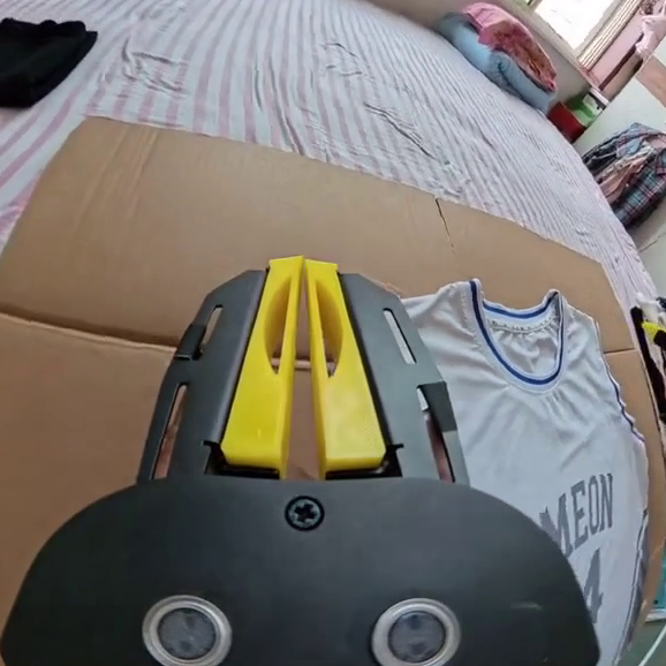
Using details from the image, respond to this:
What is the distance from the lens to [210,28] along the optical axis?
20.65 inches

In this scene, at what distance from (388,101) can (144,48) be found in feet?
2.047

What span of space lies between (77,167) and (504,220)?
2.525ft

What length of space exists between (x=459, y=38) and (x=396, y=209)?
1990mm

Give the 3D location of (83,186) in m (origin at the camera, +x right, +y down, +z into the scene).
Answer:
(-0.289, -0.158, 0.276)

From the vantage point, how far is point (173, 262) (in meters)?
0.301

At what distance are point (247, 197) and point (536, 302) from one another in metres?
0.547

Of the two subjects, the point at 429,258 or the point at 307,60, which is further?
the point at 307,60

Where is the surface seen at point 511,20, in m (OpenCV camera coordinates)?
(1.134, -1.694, 1.137)

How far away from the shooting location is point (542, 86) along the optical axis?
144.1 cm

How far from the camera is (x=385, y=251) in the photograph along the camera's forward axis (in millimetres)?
430

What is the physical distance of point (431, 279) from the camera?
0.449m

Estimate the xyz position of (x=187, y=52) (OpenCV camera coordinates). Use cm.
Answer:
(-29.7, -57.3, 45.7)

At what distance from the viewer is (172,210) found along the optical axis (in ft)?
1.039

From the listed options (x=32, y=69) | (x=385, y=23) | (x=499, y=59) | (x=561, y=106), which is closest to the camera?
(x=32, y=69)

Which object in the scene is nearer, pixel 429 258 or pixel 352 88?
pixel 429 258

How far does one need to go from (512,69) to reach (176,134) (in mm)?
2039

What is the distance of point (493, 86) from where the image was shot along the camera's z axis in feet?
4.340

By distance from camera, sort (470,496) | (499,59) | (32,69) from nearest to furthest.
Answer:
(470,496), (32,69), (499,59)

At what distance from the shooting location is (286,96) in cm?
53.0

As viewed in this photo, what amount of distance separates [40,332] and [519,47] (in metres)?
2.389

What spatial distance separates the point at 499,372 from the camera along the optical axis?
1.439ft

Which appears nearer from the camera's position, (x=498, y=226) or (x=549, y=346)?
(x=549, y=346)
